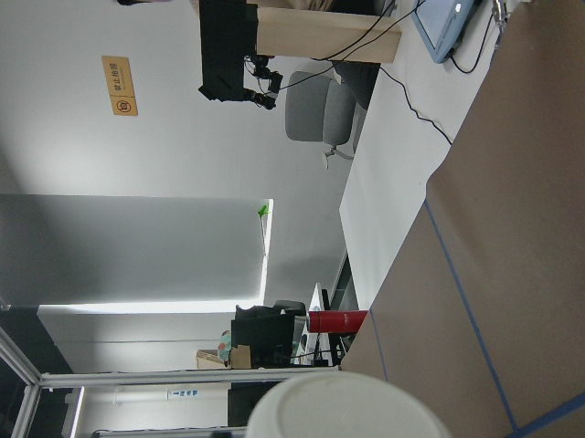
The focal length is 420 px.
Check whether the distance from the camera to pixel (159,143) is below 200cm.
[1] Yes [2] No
[2]

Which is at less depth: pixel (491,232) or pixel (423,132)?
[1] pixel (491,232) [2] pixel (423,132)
[1]

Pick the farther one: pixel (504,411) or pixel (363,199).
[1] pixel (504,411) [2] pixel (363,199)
[2]

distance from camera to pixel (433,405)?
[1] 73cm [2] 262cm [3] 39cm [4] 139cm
[1]

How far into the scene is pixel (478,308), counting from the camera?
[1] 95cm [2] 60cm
[2]

